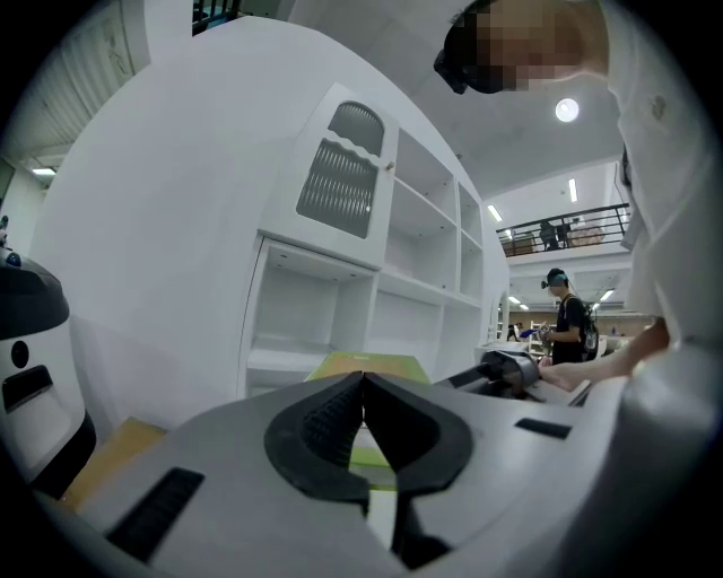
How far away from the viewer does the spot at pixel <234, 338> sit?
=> 27.1 cm
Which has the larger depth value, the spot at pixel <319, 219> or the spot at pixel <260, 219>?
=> The spot at pixel <319, 219>
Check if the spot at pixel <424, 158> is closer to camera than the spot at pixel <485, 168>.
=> Yes
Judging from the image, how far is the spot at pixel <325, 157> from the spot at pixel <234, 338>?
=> 46.8 cm
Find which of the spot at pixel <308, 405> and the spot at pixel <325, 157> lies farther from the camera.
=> The spot at pixel <325, 157>
